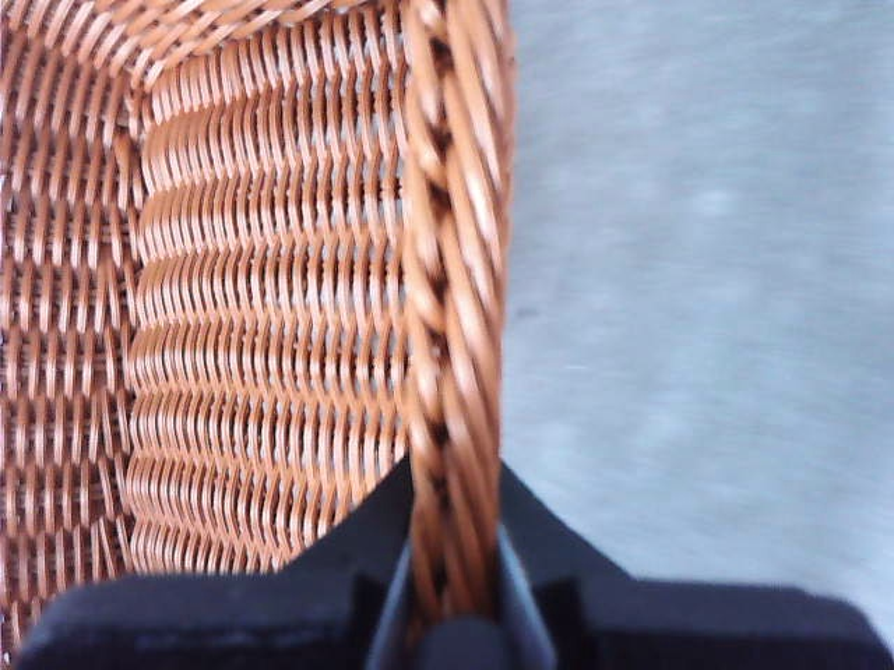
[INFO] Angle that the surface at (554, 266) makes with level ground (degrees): 0
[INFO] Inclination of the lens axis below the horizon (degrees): 65
